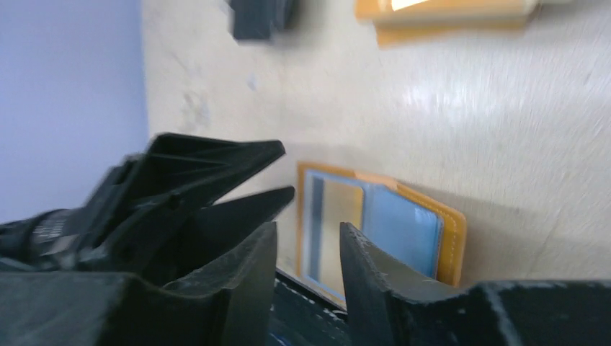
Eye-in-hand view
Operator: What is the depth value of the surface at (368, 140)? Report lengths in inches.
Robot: 8.4
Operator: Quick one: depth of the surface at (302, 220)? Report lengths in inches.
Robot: 10.6
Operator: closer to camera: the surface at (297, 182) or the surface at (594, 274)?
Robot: surface at (594, 274)
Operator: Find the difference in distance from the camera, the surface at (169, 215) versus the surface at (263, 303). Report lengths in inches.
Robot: 1.5
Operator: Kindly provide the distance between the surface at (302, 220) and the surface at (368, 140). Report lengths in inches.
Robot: 3.7
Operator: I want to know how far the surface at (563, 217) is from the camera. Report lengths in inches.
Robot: 5.5
